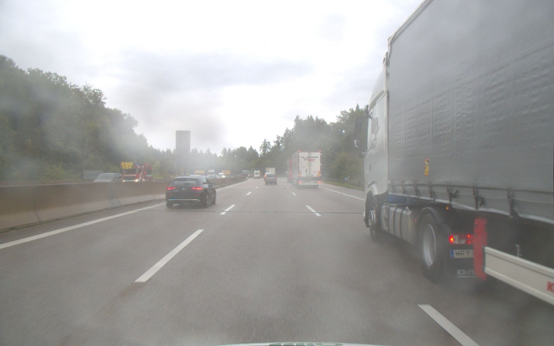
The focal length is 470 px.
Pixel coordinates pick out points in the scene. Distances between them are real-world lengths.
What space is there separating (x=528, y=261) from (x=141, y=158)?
6288 cm

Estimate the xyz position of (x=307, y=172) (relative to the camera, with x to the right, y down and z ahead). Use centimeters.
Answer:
(278, 22, 5042)

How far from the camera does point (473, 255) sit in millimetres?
5397

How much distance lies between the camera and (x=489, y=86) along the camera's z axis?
506 centimetres

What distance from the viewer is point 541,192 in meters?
3.98

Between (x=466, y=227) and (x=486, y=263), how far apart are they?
1.56 feet

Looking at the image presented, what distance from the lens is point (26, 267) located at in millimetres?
7472

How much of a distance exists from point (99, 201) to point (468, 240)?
14.7 meters

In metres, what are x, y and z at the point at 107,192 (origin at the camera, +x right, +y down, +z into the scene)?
(-6.68, 0.81, 17.87)

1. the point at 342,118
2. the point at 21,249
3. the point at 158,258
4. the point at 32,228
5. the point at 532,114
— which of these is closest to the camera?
the point at 532,114

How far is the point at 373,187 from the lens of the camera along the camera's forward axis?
11110 mm

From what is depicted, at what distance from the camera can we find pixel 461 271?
5.62 meters

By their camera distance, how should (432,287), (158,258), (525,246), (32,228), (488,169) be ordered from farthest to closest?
(32,228), (158,258), (432,287), (488,169), (525,246)

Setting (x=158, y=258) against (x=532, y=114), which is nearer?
(x=532, y=114)

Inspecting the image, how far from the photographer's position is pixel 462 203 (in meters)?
5.57

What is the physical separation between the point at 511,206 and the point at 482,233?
3.17 ft

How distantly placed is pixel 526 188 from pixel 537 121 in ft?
2.90

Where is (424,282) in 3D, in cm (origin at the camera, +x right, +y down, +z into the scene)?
(172, 129, 560)

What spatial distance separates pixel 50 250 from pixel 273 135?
4190 centimetres

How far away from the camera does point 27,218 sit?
11.9 metres

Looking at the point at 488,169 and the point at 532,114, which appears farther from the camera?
the point at 488,169

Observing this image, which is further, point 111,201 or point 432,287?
point 111,201

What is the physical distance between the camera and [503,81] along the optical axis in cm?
477
